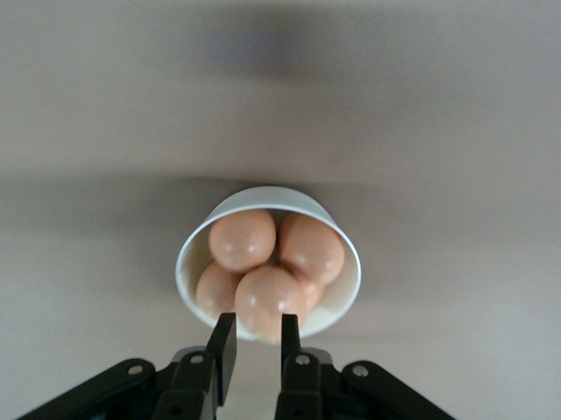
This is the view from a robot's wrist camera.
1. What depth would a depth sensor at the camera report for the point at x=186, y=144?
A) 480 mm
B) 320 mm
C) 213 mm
C
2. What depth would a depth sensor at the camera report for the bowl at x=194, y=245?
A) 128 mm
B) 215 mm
B
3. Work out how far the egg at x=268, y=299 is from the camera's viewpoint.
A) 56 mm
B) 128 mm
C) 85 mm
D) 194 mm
D
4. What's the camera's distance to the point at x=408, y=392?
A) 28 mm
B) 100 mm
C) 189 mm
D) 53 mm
B
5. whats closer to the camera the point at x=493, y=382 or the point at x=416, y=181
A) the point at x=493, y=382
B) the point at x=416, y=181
B
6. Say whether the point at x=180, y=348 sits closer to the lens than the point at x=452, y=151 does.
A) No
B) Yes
A
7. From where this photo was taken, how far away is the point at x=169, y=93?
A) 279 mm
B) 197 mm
B
